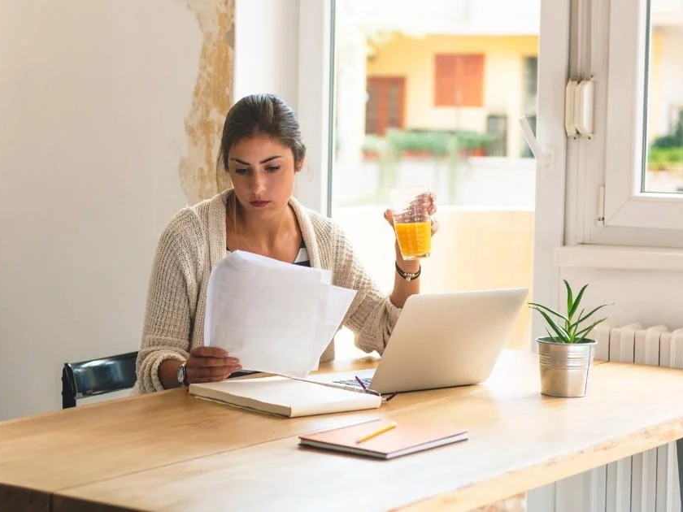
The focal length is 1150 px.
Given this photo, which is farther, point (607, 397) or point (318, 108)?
point (318, 108)

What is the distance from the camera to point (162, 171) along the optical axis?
310 cm

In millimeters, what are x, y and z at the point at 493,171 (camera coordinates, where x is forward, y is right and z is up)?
(2848, 377, 208)

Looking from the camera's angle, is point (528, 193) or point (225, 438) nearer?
point (225, 438)

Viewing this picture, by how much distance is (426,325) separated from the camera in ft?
6.26

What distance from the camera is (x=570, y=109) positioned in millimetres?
2615

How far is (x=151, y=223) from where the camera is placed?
3.12 metres

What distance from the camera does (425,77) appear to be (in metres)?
2.97

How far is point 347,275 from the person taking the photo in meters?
2.49

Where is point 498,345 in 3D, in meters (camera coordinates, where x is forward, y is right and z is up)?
(2.03, 0.28, -0.16)

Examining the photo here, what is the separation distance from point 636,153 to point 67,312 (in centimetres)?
165

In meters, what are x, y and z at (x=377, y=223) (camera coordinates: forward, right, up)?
(3.05, 0.10, 0.09)

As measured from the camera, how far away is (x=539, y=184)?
2686 mm

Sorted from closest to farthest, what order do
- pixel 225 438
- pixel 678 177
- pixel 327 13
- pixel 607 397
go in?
pixel 225 438 < pixel 607 397 < pixel 678 177 < pixel 327 13

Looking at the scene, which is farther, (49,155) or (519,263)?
(49,155)

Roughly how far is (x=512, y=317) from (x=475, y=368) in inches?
4.4

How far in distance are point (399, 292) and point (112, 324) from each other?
1.09 m

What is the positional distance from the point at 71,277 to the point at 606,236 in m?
1.52

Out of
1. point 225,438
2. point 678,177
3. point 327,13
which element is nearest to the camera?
point 225,438

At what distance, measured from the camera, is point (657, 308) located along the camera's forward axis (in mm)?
2521

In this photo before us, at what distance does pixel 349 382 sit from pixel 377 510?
0.80 meters

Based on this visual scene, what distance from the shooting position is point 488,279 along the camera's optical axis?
283 centimetres

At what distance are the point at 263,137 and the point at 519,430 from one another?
91cm
